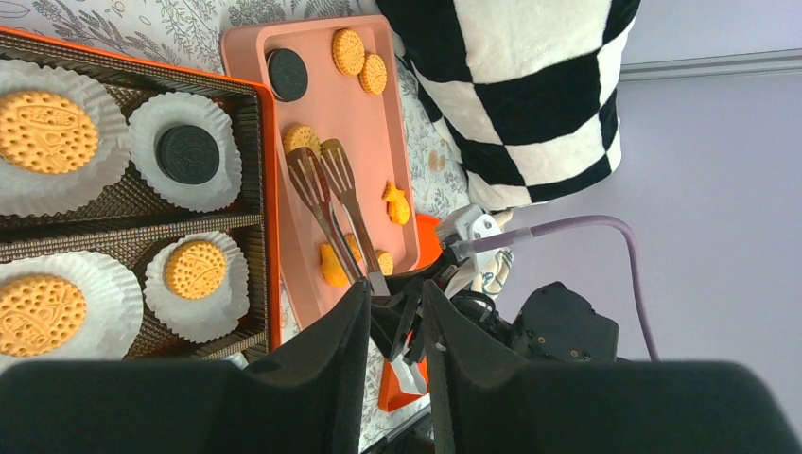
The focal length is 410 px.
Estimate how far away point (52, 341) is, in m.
0.246
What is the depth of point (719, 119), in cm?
77.8
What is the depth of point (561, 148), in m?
0.651
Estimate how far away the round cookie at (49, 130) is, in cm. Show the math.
Real size ≈ 4.7 cm
Endpoints: (49, 93), (49, 174)
Apparent size = 174 − 93 = 81 px
Depth = focal length × real size / apparent size = 410 × 4.7 / 81 = 23.8 cm
